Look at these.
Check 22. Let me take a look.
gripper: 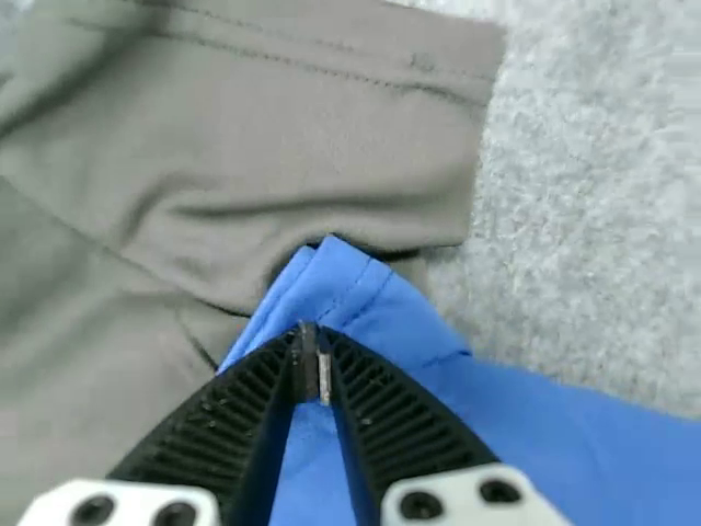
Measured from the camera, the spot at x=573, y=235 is 0.14 m away.
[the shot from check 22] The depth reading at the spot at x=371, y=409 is 0.10 m.
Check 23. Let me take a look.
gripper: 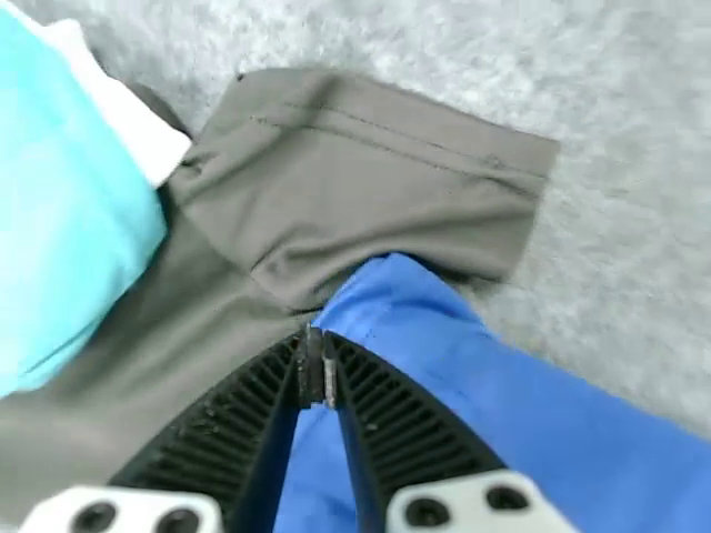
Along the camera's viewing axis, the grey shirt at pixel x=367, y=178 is 0.15 m out.
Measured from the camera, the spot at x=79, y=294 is 0.14 m away.
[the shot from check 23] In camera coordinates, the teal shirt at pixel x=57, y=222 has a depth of 0.13 m.
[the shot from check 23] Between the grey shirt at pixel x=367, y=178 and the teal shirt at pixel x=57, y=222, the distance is 0.09 m.
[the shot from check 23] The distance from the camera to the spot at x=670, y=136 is 0.17 m.
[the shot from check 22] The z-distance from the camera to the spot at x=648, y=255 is 0.14 m.
